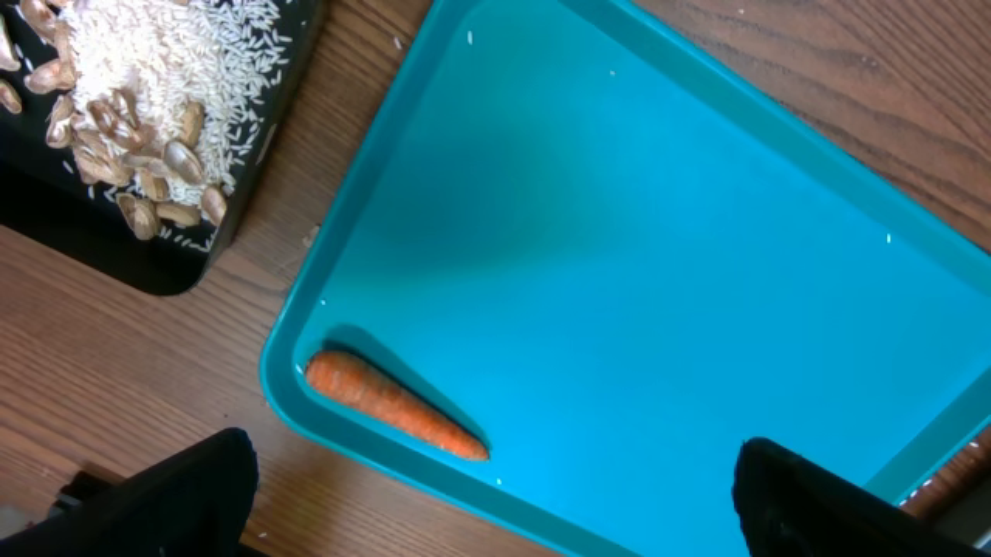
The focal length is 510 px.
The teal serving tray near [613, 260] is positioned to the gripper's right.
The horizontal offset in the image from the tool tip to the black tray near [50, 209] is 24 cm to the left.
The side of the gripper that the small orange carrot near [346, 379] is on is the left.
Measured along the approach axis, the fingertips are short of the teal serving tray near [613, 260] by 20 cm.
For the fingertips to be even with the small orange carrot near [346, 379], the arm must advance 16 cm.
